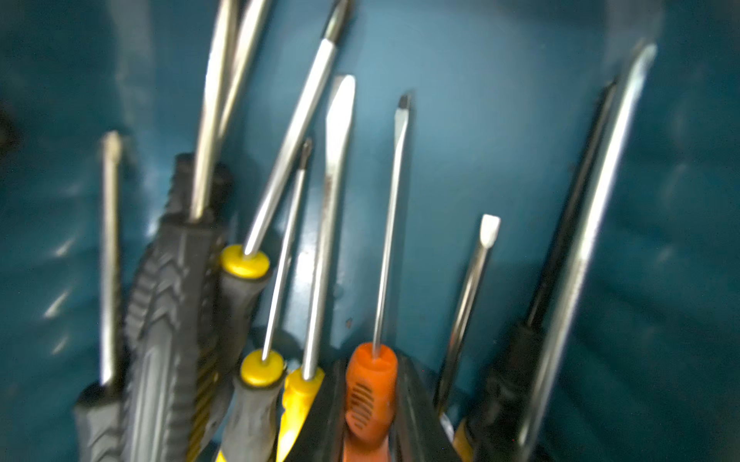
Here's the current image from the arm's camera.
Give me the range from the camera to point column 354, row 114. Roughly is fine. That's 79 millimeters.
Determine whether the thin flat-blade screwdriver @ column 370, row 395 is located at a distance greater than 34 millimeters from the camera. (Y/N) Y
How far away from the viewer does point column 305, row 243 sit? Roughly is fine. Its depth is about 89 millimeters.
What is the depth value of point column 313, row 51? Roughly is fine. It's roughly 75 millimeters from the lens.
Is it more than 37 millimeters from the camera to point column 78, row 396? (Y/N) Y
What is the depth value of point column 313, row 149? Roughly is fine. The camera is 82 millimeters from point column 313, row 149.
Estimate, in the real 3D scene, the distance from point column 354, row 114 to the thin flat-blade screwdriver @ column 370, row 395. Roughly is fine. Best guess: 78 millimeters.
